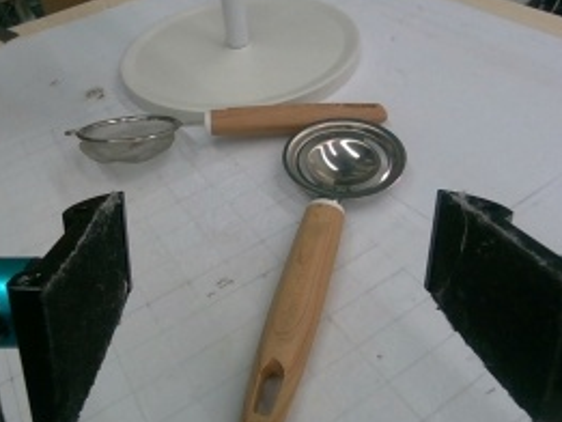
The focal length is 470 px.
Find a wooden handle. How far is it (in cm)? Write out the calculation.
Location: (291, 321)
Edge pixels: (270, 313), (316, 327)
Size in the image = sqrt((316 - 270)^2 + (327 - 313)^2) = 48 px
Real size ≈ 2.0 cm
Depth = focal length * real size / size in the image = 470 * 2.0 / 48 = 19.6 cm
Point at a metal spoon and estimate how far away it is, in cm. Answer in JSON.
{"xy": [343, 156], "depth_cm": 28.2}
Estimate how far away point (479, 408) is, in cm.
18.2
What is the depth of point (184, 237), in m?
0.269
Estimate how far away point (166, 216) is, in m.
0.283
